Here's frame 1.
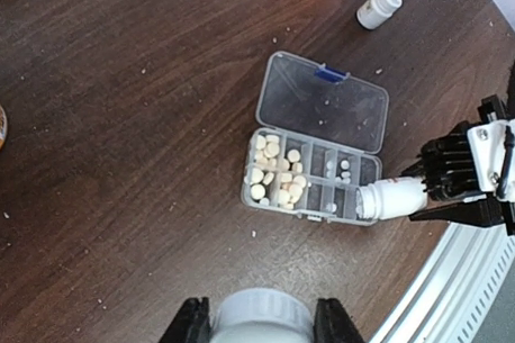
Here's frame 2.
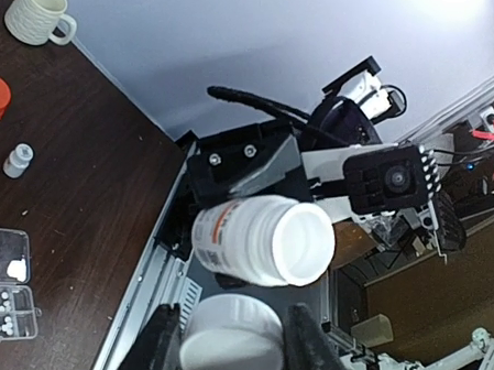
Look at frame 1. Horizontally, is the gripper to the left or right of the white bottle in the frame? left
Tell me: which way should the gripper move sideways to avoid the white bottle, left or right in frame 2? right
